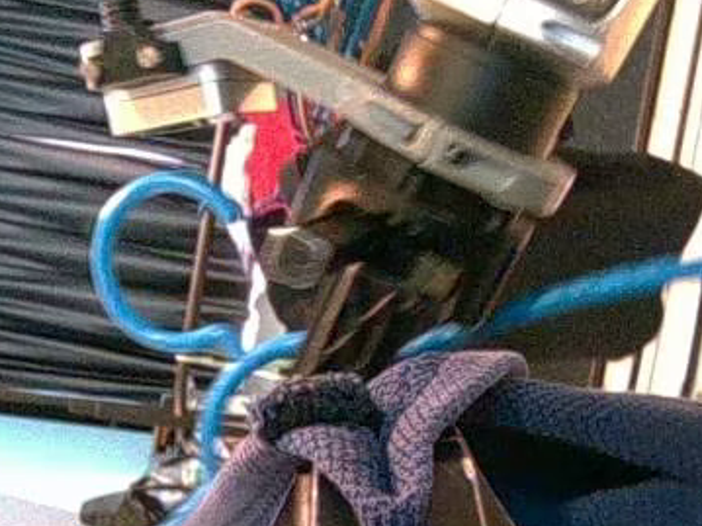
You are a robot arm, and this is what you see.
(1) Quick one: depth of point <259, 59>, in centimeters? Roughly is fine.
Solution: Maybe 20 centimeters.
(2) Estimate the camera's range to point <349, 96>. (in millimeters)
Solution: The depth is 194 millimeters.
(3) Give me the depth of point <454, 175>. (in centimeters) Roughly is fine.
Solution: That's 19 centimeters.
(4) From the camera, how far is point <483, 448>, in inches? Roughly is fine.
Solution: About 4 inches.
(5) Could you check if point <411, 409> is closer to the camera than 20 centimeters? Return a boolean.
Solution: true
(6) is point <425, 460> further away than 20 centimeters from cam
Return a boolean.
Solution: false
